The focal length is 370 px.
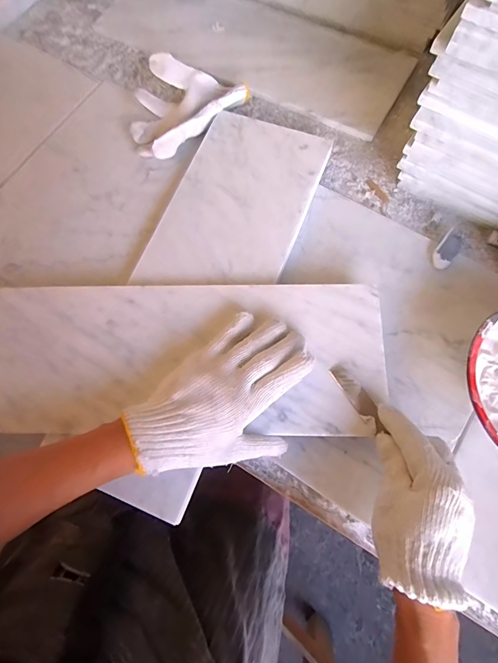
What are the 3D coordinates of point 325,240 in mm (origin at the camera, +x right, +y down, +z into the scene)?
(90, -106, 426)

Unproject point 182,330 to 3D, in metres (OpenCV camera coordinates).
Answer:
(-0.067, -0.001, 0.368)

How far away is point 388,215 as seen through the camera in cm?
44.4

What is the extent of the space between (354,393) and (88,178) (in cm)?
41.4

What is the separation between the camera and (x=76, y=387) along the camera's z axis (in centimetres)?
36.7

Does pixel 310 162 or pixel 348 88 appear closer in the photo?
pixel 310 162

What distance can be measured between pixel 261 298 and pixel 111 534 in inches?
12.93

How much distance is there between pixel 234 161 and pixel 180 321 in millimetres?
212

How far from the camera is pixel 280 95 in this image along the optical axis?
499 millimetres

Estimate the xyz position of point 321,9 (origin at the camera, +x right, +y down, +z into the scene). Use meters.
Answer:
(0.104, -0.462, 0.524)

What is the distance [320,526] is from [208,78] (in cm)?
111.1

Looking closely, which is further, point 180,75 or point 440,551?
point 180,75

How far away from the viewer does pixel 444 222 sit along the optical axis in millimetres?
437

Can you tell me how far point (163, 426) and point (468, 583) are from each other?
294 millimetres

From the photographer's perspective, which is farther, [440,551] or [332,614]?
[332,614]

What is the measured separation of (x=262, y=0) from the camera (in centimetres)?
54.8

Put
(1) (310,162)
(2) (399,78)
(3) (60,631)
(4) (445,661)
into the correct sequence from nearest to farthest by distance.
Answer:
1. (4) (445,661)
2. (3) (60,631)
3. (1) (310,162)
4. (2) (399,78)

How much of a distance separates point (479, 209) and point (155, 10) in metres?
0.542

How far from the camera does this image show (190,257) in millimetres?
403

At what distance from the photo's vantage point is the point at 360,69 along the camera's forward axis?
515mm

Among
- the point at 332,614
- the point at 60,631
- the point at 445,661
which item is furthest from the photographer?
the point at 332,614

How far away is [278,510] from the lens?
60.4cm

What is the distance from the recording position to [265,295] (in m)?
0.375
